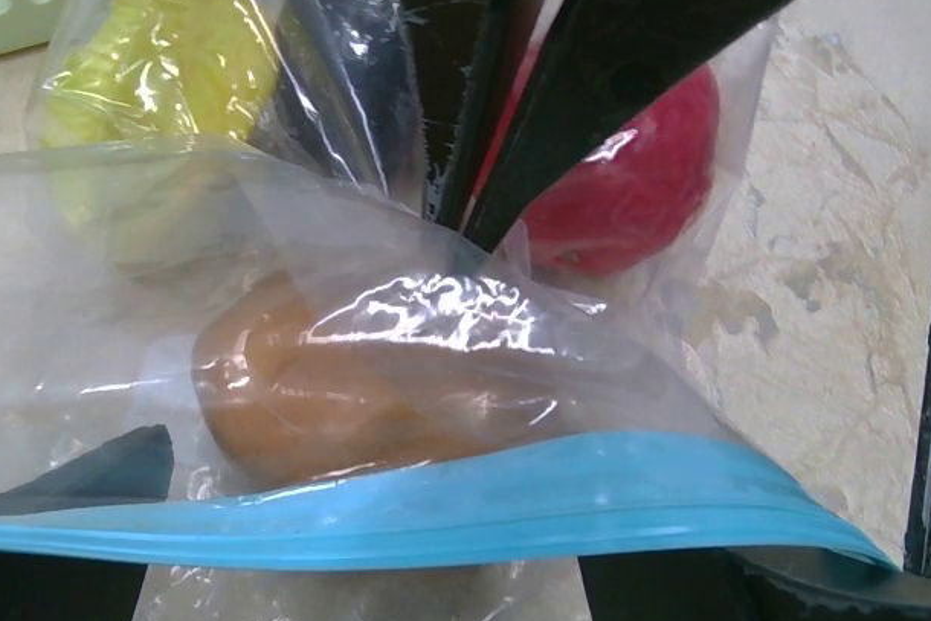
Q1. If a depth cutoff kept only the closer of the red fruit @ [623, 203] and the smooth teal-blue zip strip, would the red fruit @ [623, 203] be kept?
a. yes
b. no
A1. b

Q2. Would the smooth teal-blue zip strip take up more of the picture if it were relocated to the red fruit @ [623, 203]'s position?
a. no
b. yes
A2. a

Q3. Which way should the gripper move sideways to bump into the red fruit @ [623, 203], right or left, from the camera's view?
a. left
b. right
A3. b

